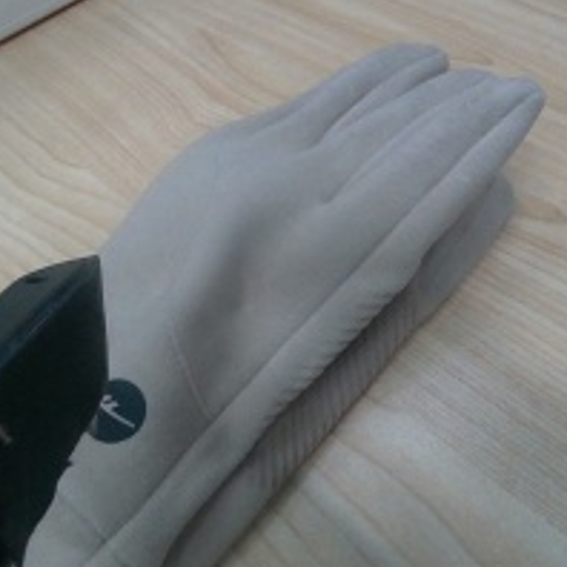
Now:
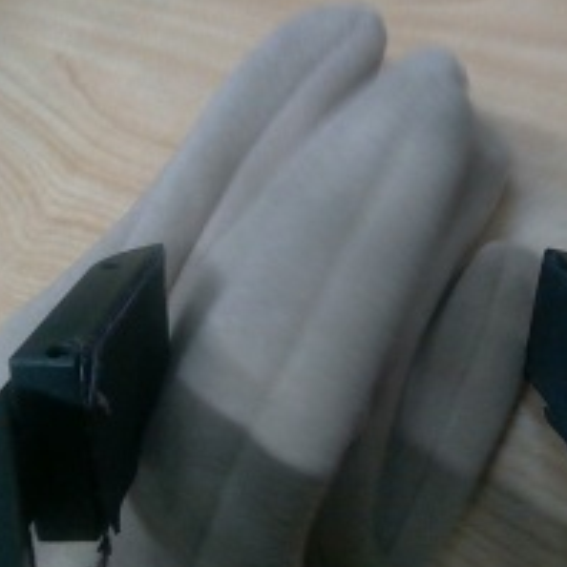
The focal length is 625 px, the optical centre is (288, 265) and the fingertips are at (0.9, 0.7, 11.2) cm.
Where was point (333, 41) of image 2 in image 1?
[410, 61]
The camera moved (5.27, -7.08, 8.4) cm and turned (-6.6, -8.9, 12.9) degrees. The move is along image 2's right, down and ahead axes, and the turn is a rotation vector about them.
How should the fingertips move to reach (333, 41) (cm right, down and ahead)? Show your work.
Same point in image 1: (410, 61)
Lens distortion: small
With the camera's turn undone = (410, 61) rotated by (6.6, 8.9, -12.9) degrees = (460, -68)
Parallax in x = 460 - 333 = 127 px
Pixels from centre = 460 - 288 = 172 px
Depth = (focal length * move right - pixels from centre * move ahead) / parallax = (625 * 5.27 - 172 * 8.4) / 127 = (3293.75 - 1444.8) / 127 = 1848.95 / 127 = 14.6 cm
Right of the camera = (x - centre x) * depth / focal length = (333 - 288) * 14.6 / 625 = 1.1 cm
Down from the camera = (y - centre y) * depth / focal length = (41 - 265) * 14.6 / 625 = -5.2 cm
Offset = (right, down, depth) - fingertips = (1.1, -5.2, 14.6) - (0.9, 0.7, 11.2) = (0.2, -5.9, 3.4) cm
Is that point where the fingertips would close? no
